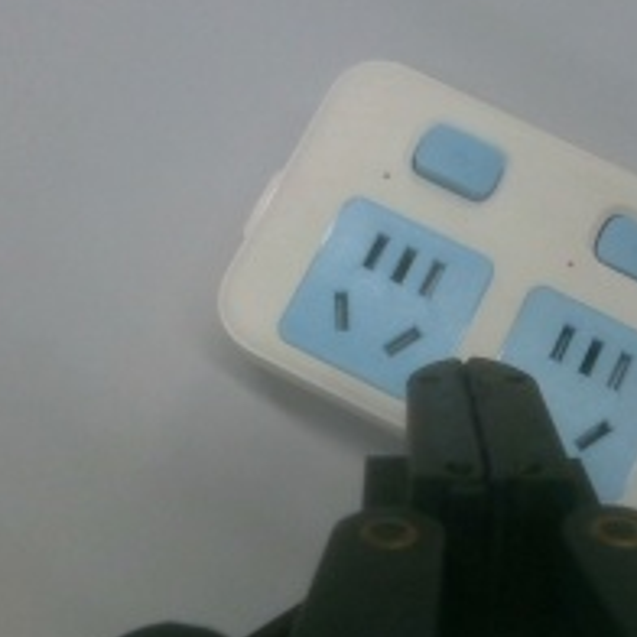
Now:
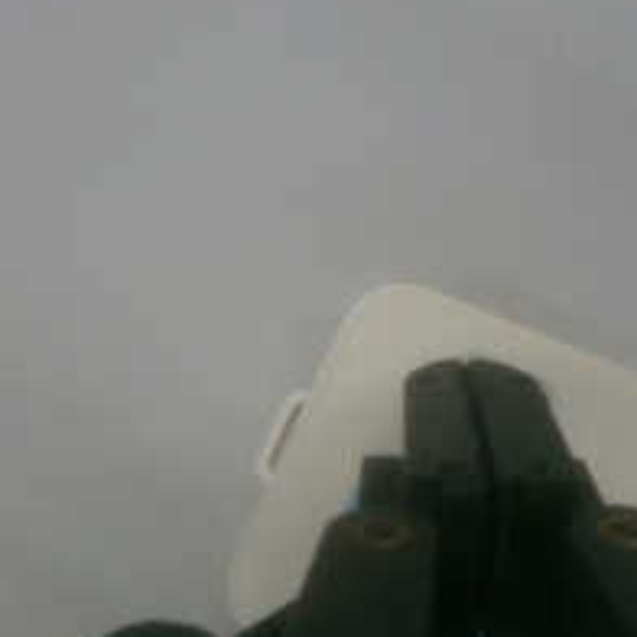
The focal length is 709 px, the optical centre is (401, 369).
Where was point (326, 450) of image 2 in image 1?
[307, 192]
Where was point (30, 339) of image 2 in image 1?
[36, 114]
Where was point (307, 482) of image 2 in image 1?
[288, 218]
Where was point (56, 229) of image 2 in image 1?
[63, 17]
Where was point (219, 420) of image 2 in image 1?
[208, 196]
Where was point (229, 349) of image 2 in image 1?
[219, 135]
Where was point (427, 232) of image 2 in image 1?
[404, 45]
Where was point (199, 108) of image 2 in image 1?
out of view
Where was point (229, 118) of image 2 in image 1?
out of view
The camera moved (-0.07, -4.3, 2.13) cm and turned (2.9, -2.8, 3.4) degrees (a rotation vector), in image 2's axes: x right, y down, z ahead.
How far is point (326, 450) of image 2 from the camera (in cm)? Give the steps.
Same point in image 1: (307, 192)
Lens distortion: small
With the camera's turn undone = (307, 192) rotated by (-2.9, 2.8, -3.4) degrees = (334, 235)
Disparity in y = 235 - 450 = -215 px
Pixels from centre = 235 - 369 = -134 px
Depth = (focal length * move down - pixels from centre * move ahead) / disparity = (709 * (-4.3) - (-134) * 2.13) / (-215) = (-3048.7 - (-285.42)) / (-215) = -2763.28 / (-215) = 12.9 cm
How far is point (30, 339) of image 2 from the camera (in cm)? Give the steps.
Same point in image 1: (36, 114)
Lens distortion: small
With the camera's turn undone = (36, 114) rotated by (-2.9, 2.8, -3.4) degrees = (71, 179)
Disparity in y = 179 - 339 = -160 px
Pixels from centre = 179 - 369 = -190 px
Depth = (focal length * move down - pixels from centre * move ahead) / disparity = (709 * (-4.3) - (-190) * 2.13) / (-160) = (-3048.7 - (-404.7)) / (-160) = -2644 / (-160) = 16.5 cm
